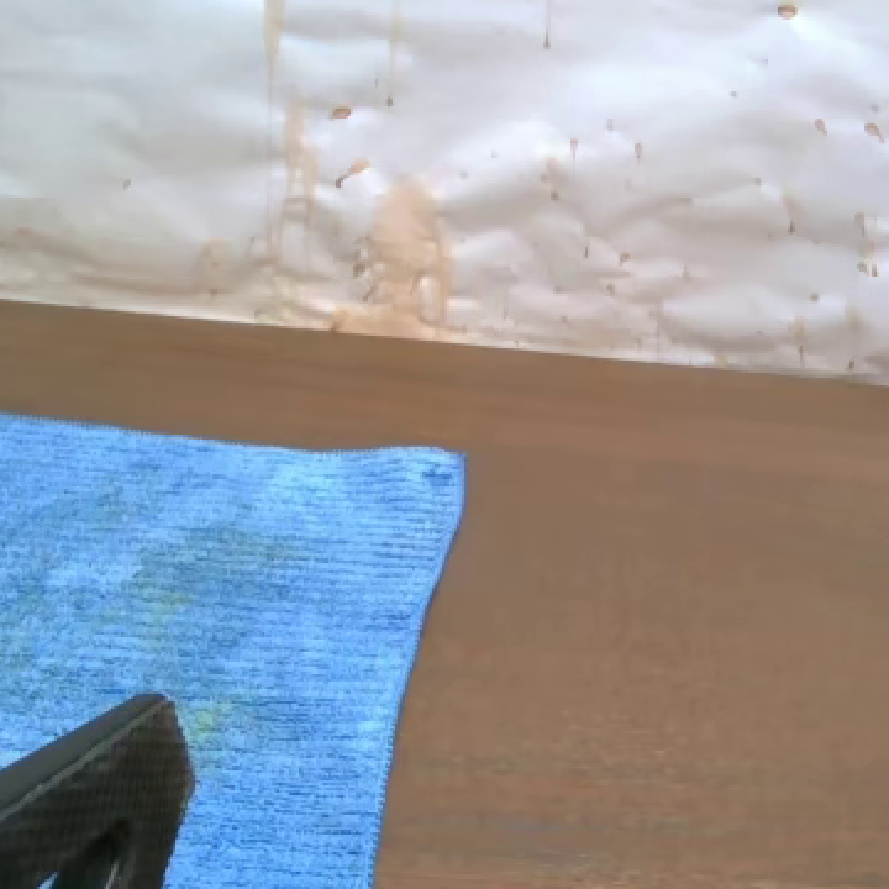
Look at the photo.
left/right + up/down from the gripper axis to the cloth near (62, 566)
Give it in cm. Shift 23.3 centimetres left and 13.2 centimetres down.
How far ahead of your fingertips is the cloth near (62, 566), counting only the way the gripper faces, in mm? Estimated 208 millimetres.
